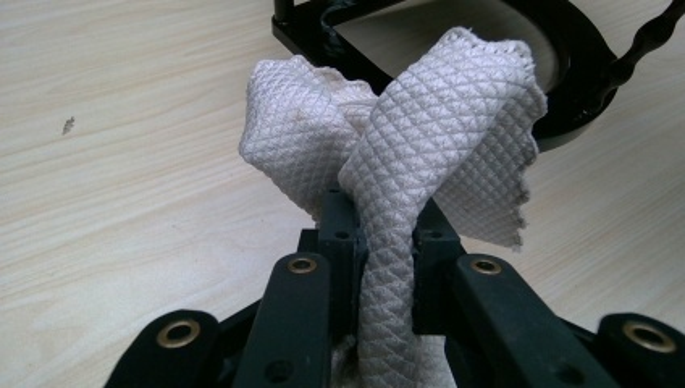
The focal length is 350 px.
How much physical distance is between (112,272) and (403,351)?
18.0 centimetres

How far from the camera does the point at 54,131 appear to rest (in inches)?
9.33

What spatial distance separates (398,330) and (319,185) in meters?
0.052

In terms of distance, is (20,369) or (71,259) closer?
(20,369)

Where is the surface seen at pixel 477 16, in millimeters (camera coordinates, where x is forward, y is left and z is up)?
(343, -133, 175)

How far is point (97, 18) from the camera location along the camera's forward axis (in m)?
0.302

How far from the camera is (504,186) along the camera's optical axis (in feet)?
0.352

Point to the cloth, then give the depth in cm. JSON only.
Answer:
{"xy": [437, 122], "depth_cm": 8.2}

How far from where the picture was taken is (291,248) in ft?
0.676

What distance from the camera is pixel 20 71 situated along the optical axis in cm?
26.3

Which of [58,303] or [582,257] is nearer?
[58,303]

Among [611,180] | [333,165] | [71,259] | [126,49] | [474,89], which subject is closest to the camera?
[474,89]

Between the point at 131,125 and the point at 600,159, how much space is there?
0.341 metres

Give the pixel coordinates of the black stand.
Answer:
[567,73]

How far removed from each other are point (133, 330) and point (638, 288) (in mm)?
287

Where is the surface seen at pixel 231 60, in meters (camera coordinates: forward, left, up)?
(0.286, 0.090, 0.109)

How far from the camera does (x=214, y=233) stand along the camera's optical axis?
207mm

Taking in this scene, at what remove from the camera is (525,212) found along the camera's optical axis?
231 mm

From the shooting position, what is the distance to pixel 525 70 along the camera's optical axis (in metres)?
0.088
